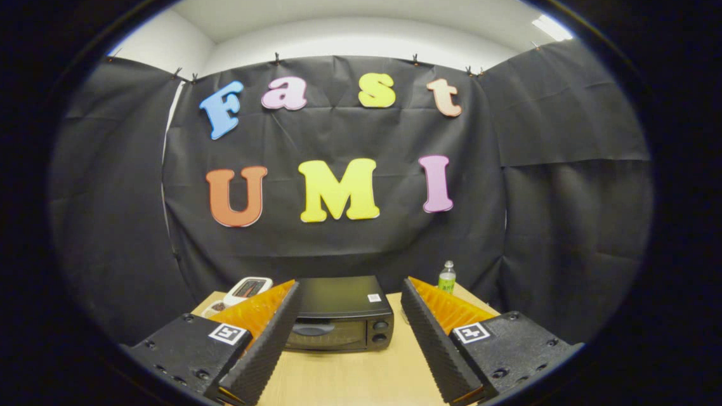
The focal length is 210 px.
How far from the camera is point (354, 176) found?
0.951m

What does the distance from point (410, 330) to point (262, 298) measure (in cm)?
61.9

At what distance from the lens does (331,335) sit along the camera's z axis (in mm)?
388

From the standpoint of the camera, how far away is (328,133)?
3.087ft

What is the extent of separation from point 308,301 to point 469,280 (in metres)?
0.921

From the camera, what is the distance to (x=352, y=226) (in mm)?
918

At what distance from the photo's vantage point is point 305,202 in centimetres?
89.8

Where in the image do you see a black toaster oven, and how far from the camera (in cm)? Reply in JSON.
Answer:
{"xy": [341, 316], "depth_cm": 39.8}

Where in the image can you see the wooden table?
(347, 376)

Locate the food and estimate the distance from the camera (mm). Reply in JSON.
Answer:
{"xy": [247, 288], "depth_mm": 536}

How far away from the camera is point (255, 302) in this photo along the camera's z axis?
0.328 feet

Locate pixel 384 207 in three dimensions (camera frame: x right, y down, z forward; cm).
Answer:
(11.0, 2.2, 95.5)

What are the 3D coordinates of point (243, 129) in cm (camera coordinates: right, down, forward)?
(-58.5, -42.7, 86.3)

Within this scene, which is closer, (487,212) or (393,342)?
(393,342)

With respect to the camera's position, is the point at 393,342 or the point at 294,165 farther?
the point at 294,165

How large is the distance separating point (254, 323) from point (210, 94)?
1.368 m

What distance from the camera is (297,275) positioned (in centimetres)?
83.9

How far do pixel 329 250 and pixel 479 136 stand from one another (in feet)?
3.564

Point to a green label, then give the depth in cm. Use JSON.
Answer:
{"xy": [446, 278], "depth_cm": 63.1}

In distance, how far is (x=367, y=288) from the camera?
20.90 inches
